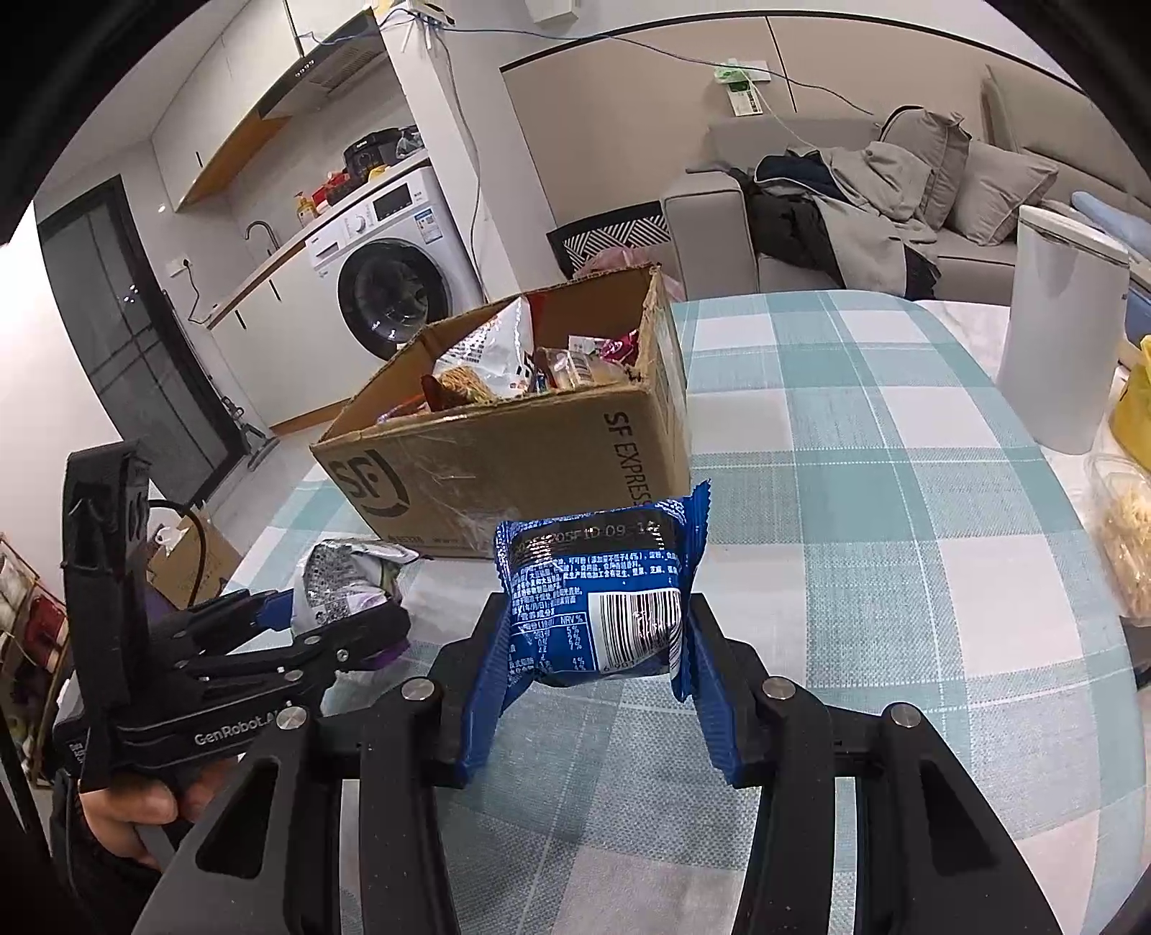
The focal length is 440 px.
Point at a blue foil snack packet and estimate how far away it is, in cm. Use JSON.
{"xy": [597, 589], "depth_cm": 10.7}
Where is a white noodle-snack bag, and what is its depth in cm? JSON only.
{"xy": [489, 365], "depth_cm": 24.1}
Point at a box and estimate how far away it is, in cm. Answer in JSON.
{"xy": [433, 482], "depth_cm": 24.1}
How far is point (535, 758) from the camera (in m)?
0.183
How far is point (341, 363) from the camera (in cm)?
191.2
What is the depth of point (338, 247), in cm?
140.5
